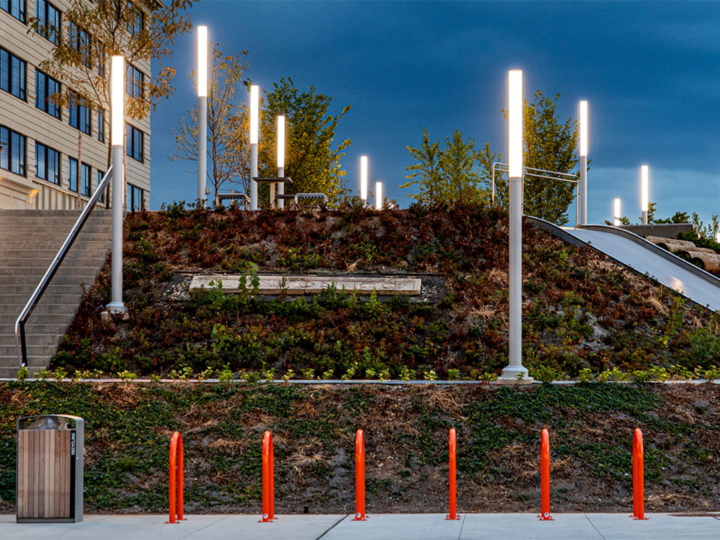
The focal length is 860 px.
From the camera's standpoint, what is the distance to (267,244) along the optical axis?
20.2m

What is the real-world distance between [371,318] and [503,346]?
2606 mm

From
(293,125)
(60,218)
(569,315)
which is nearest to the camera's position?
(569,315)

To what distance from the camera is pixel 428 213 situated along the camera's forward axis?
2162 centimetres

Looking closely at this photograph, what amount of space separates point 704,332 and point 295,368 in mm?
7861

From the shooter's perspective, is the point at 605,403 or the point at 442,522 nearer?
the point at 442,522

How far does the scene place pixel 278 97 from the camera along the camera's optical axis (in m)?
40.2

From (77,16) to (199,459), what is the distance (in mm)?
22843

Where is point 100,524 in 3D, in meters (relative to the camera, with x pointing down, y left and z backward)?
(2.67, 2.72, -9.19)

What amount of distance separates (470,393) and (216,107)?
94.7 ft

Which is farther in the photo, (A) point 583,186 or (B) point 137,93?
(B) point 137,93

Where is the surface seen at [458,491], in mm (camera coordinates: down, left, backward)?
(2724, -1204, -10568)

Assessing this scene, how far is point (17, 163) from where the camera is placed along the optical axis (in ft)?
134

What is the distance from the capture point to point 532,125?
39.5 meters

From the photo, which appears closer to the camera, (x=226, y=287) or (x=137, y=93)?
(x=226, y=287)

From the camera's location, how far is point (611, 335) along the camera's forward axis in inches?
651

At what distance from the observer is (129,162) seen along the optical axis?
2078 inches

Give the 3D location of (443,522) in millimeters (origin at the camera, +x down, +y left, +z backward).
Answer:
(2630, -871, -8979)

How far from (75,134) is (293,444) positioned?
129 feet

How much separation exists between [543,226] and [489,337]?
731 centimetres

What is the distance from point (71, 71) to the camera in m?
44.7

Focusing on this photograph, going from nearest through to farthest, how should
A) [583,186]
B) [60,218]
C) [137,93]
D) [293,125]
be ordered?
1. [60,218]
2. [583,186]
3. [293,125]
4. [137,93]

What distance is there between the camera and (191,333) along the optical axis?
52.7 feet
